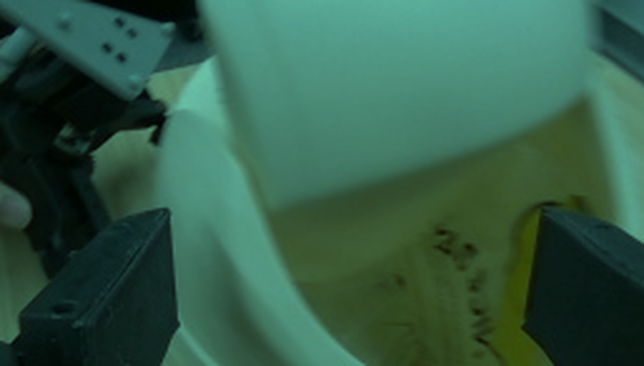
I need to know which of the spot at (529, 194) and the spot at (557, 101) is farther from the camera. the spot at (529, 194)
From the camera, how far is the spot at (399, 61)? about 10.3 cm
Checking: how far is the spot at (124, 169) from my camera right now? about 35.4 cm
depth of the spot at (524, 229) about 20.3 cm
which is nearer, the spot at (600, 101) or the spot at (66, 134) the spot at (600, 101)
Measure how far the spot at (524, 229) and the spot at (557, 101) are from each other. about 8.5 cm
